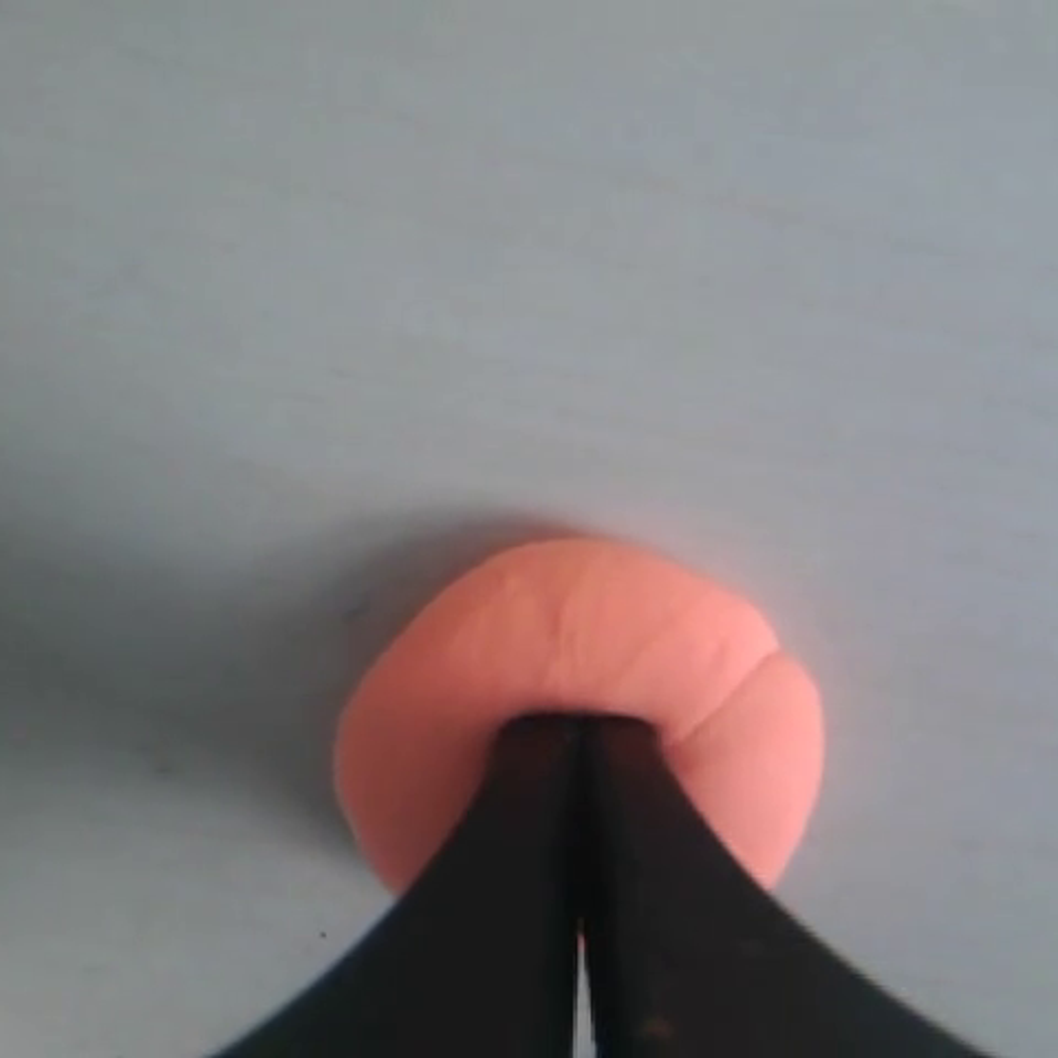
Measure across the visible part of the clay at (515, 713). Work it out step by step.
True size ~ 5.1 cm
Endpoints: (341, 715), (822, 710)
Size in the image = sqrt((822 - 341)**2 + (715 - 710)**2) = 481 px
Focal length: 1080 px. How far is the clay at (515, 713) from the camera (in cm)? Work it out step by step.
Distance from the camera = focal length * true size / size in the image = 1080 * 5.1 / 481 = 11.5 cm
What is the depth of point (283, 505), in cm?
11.8
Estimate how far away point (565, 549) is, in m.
0.11
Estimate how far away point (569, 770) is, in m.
0.10
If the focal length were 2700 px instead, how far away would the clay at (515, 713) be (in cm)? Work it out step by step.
Distance from the camera = focal length * true size / size in the image = 2700 * 5.1 / 481 = 28.6 cm
